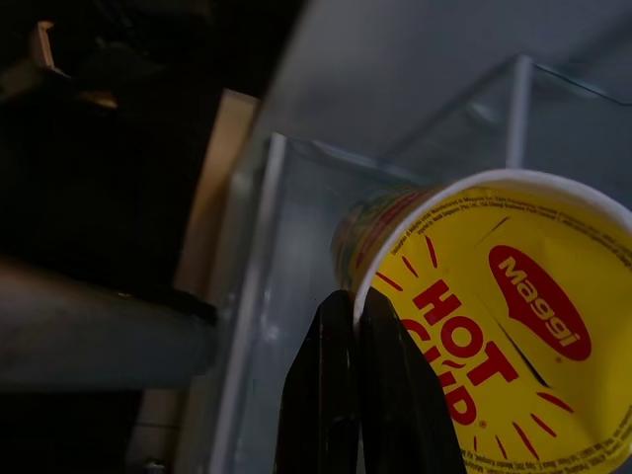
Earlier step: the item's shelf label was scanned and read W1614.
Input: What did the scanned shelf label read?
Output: The scanned shelf label read W1614.
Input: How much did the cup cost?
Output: I can't tell its price from the photo.
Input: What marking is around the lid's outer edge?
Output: A ring of tiny dark print
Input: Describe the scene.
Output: A dark gripper holds the rim of a paper cup with a yellow lid and red lettering. Behind it are clear, glass-like panels with pale edges. The left side is very dark, with a blurry greyish cylindrical shape reaching in.
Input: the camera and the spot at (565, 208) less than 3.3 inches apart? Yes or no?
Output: No
